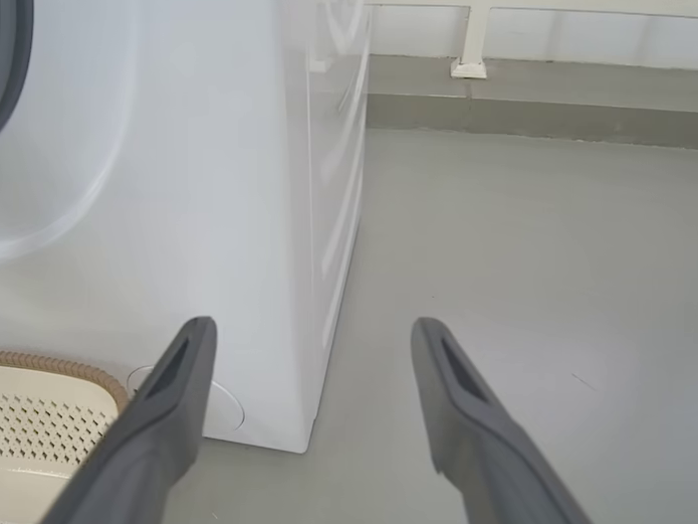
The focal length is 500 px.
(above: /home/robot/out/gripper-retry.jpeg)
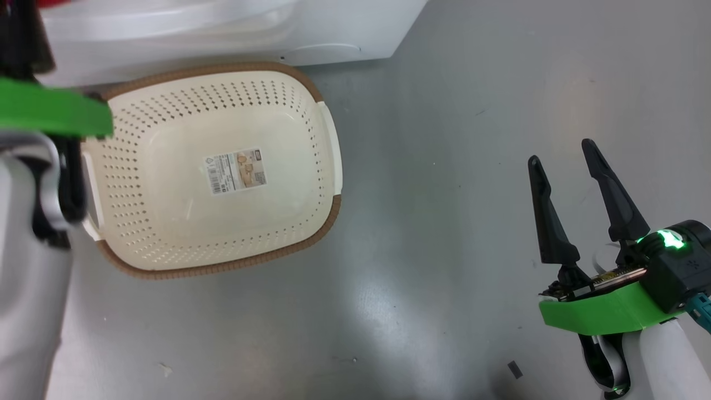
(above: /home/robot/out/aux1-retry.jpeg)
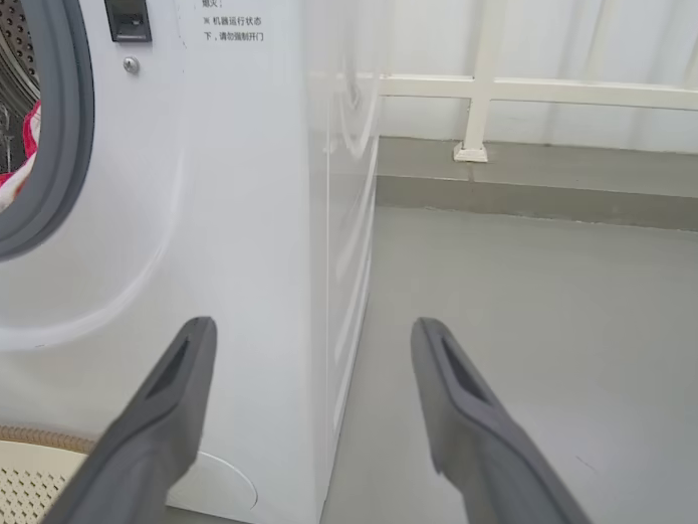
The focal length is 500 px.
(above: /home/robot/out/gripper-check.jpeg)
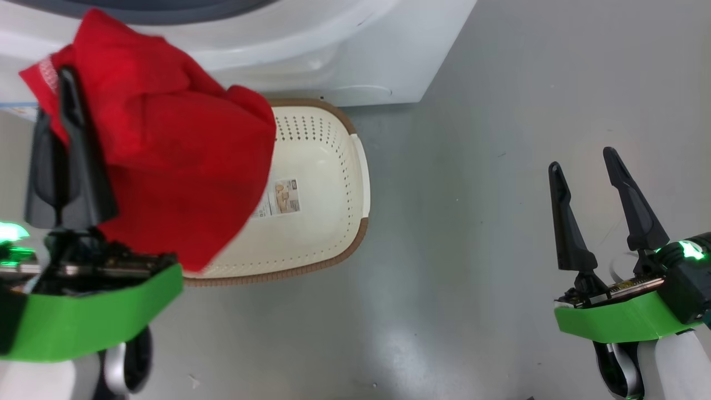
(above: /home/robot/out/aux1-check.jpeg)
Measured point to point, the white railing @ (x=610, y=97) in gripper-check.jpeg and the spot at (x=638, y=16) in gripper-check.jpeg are 0.170 meters apart.
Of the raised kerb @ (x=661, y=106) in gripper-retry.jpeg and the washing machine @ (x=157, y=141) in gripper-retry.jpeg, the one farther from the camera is the raised kerb.
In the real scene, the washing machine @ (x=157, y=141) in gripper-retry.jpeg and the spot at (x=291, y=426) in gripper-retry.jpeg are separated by 0.272 meters, point to point.
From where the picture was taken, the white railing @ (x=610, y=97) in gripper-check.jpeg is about 1.093 meters away.
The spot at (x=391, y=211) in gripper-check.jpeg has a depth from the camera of 1.120 meters.
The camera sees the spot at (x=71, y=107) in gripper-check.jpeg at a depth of 0.274 meters.
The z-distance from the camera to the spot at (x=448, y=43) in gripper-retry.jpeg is 1.186 meters.
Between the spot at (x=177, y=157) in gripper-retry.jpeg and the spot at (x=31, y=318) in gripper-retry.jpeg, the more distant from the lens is the spot at (x=31, y=318) in gripper-retry.jpeg.
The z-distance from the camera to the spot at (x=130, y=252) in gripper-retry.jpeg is 0.316 meters.
